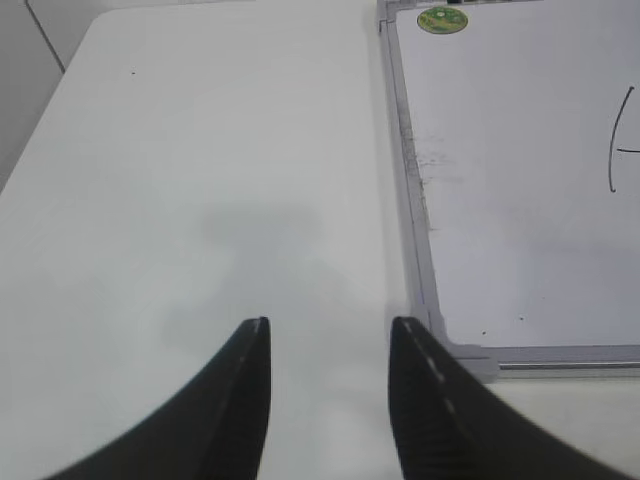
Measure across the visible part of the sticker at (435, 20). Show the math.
True span ≈ 5.5 cm
Opposite edges: (417, 20), (467, 20)
Span in the image = 467 - 417 = 50 px
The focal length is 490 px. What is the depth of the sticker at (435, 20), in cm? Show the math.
Depth = focal length × true span / span in the image = 490 × 5.5 / 50 = 53.9 cm
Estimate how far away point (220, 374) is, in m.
0.089
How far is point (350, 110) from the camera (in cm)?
48.8
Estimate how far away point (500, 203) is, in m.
0.390
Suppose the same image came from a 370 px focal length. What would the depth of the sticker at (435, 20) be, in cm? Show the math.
Depth = focal length × true span / span in the image = 370 × 5.5 / 50 = 40.7 cm
